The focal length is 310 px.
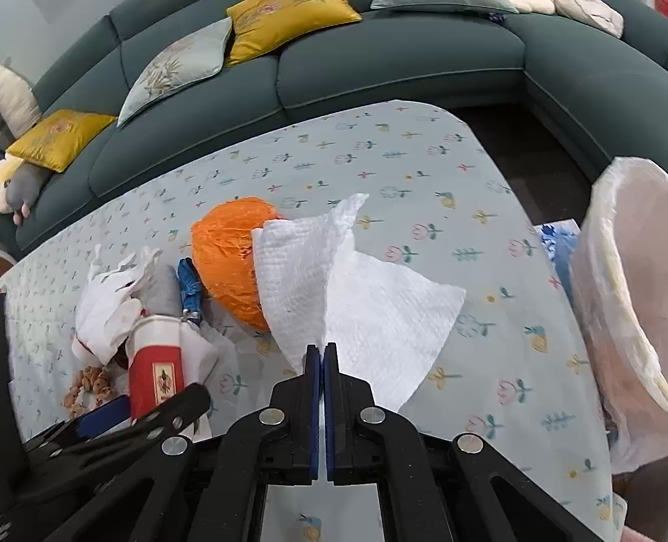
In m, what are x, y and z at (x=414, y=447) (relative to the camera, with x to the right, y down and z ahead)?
(0.019, 0.041, 0.063)

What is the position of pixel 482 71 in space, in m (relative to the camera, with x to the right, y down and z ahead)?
(0.391, -0.522, 0.622)

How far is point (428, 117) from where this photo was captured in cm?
32.4

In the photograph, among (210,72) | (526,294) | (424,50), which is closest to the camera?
(526,294)

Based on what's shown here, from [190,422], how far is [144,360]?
0.06 m

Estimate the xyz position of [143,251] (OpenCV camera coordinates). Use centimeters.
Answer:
(-17.1, -1.9, 24.2)

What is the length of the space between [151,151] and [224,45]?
43.9 centimetres

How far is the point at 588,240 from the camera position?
6.77 inches

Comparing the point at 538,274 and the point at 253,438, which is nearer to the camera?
the point at 253,438

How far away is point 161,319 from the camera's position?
192 mm

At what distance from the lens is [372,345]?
0.17 metres

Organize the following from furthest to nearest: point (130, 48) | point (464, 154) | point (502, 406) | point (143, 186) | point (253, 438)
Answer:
point (130, 48) → point (143, 186) → point (464, 154) → point (502, 406) → point (253, 438)

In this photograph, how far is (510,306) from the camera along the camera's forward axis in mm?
189

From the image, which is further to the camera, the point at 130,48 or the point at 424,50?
the point at 130,48

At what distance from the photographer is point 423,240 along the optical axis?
0.770 feet

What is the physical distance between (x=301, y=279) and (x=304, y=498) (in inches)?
5.41

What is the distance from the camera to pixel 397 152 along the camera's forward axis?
29.9 cm

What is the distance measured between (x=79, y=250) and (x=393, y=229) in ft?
1.58

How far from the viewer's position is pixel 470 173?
0.26m

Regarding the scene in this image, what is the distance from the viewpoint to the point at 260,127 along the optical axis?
73.3cm

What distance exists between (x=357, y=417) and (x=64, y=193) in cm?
125.5

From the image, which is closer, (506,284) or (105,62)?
(506,284)

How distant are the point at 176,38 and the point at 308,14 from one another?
2.121 feet
